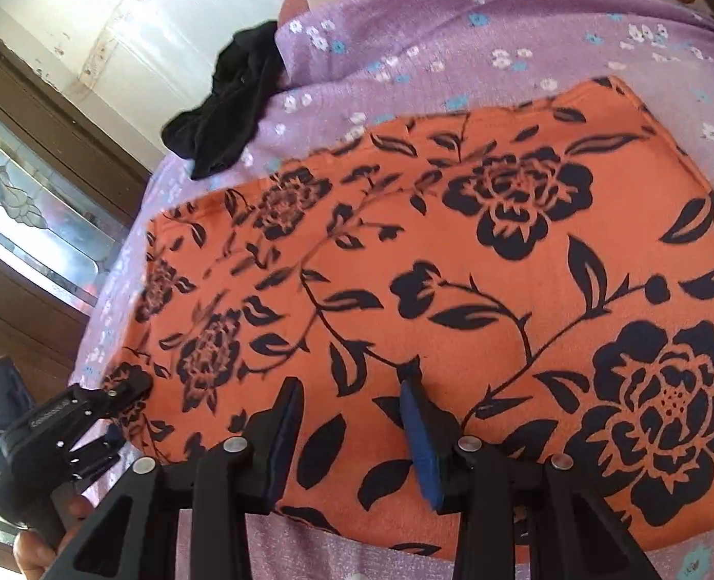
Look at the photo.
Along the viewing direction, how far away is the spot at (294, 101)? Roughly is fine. About 40 centimetres.
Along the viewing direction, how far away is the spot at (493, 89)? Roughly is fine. About 22 centimetres.
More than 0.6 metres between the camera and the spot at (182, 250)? Nope.
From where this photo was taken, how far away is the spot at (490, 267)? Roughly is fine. About 13 centimetres.
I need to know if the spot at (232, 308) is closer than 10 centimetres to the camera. Nope.
